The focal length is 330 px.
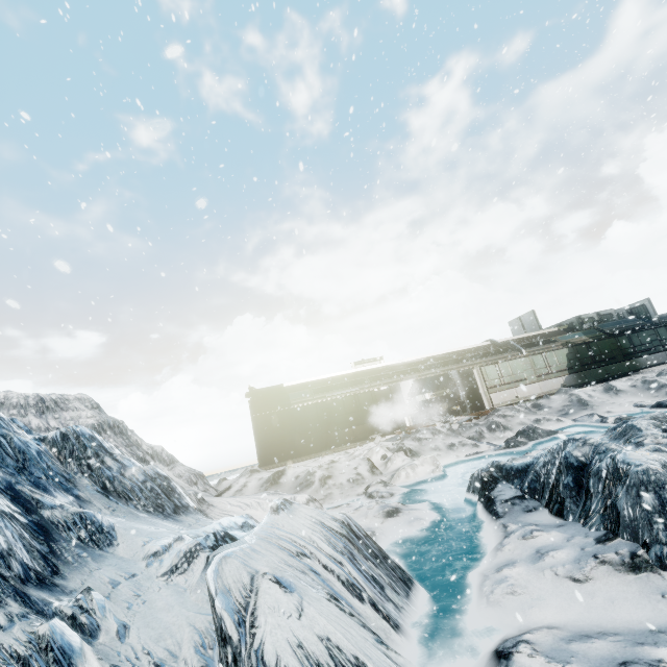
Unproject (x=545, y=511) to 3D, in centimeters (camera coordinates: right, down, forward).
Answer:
(403, 338, 634)

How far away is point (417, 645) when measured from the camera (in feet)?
12.8

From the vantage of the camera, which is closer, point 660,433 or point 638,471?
point 638,471

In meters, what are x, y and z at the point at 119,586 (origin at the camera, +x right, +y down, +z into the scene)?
(-2.99, 3.53, 4.66)

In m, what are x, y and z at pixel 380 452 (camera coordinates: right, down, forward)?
(2.00, 5.04, 14.09)

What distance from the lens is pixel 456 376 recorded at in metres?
20.5

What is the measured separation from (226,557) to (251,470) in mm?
11461

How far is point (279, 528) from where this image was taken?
4.70 m

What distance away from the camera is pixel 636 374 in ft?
75.0

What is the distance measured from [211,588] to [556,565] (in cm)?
433

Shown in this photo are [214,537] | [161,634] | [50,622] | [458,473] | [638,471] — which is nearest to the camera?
[50,622]

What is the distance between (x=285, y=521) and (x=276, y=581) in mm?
1161

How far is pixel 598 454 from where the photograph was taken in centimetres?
591

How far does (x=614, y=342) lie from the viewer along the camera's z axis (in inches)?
921

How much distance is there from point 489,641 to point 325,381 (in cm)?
1847

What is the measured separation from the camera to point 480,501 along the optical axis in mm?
7582

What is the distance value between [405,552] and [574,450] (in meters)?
3.75

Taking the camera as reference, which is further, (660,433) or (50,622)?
(660,433)

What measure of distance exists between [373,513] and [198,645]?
527 centimetres

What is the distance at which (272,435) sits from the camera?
18234 mm

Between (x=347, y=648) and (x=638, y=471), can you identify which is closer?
(x=347, y=648)

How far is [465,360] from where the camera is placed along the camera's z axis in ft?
89.7

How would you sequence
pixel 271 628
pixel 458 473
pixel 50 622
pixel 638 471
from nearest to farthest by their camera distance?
pixel 271 628, pixel 50 622, pixel 638 471, pixel 458 473
